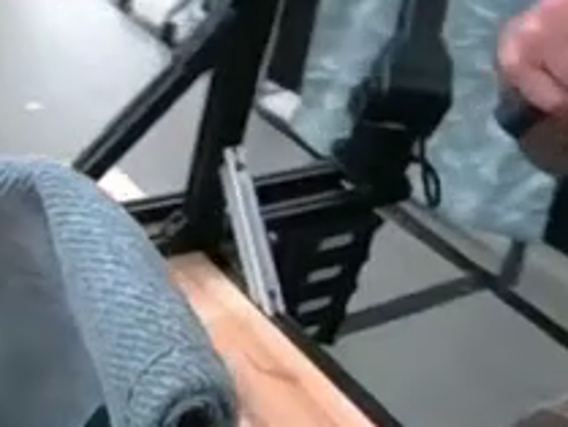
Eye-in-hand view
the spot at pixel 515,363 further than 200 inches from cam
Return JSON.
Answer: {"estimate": false}
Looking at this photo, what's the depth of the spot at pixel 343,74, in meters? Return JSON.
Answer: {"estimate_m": 3.362}
